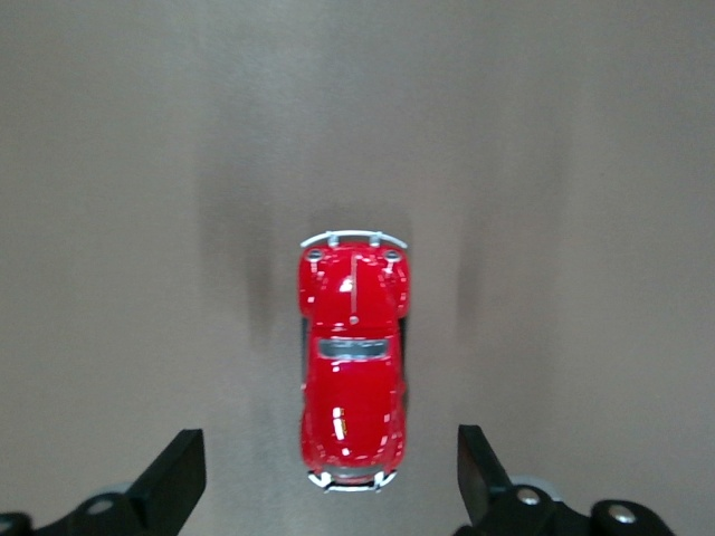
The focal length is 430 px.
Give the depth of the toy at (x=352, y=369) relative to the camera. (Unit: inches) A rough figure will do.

About 7 inches.

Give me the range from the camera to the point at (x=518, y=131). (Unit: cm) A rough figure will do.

About 18 centimetres.

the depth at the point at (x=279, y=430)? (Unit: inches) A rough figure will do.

About 8 inches.

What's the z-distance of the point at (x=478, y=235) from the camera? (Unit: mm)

About 190 millimetres.

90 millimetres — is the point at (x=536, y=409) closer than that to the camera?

No.

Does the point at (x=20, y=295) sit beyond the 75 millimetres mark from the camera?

Yes.

